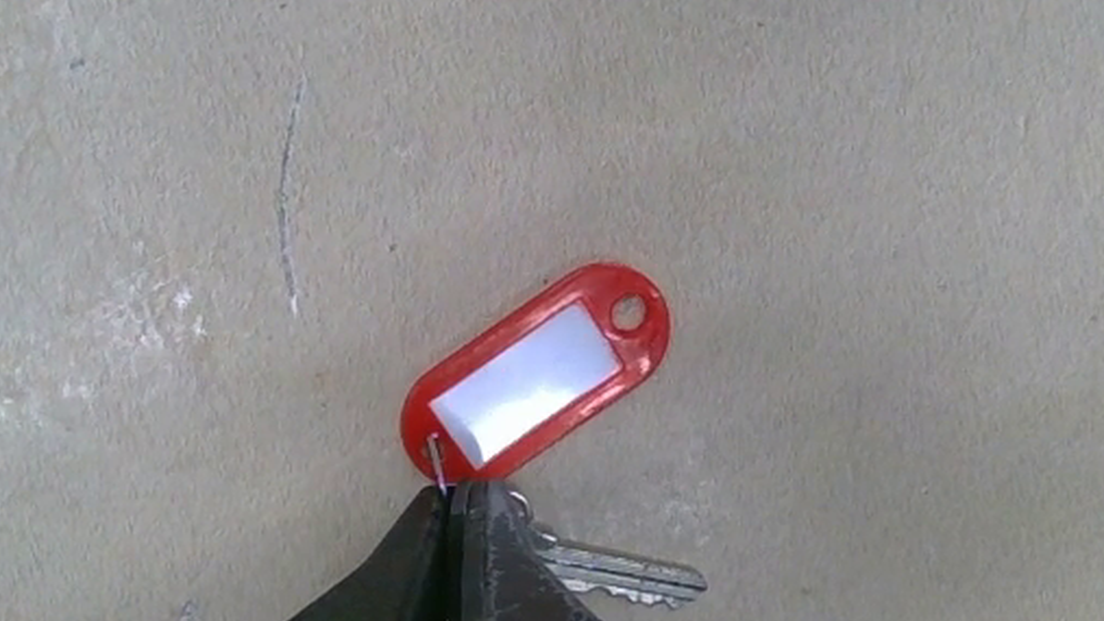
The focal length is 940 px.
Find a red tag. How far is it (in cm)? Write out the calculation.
Location: (573, 349)
Endpoints: (415, 459), (658, 291)
Apparent size = √((658 − 415)² + (459 − 291)²) = 295 px
True size ≈ 4.9 cm
Depth = focal length × true size ÷ apparent size = 940 × 4.9 ÷ 295 = 15.6 cm
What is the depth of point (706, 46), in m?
0.154
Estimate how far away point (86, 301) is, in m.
0.145
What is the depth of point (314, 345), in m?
0.151
